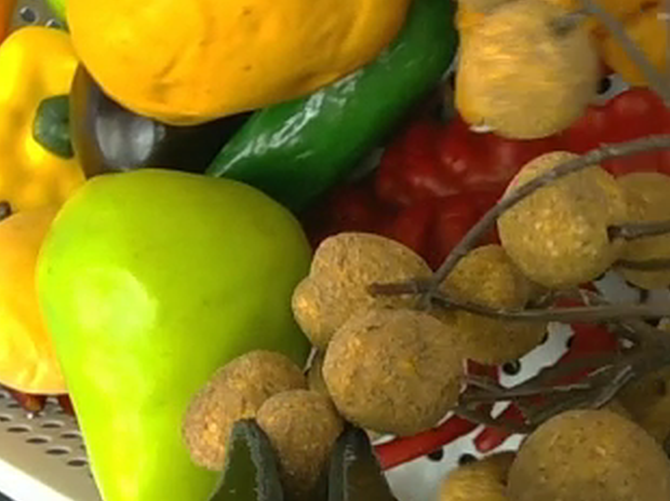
- Give the 3D distance separating point (x=33, y=9) and the green pear at (x=150, y=303). (in cm) Digits only.
= 18
- Which of these is closer to the viewer: point (x=642, y=236) or the green pear at (x=150, y=303)?
= point (x=642, y=236)
- Depth to point (x=625, y=208), please. (in cm) Digits only.
= 15
- Please verify whether the lens is less than 10 cm from point (x=33, y=9). (yes/no)
= no
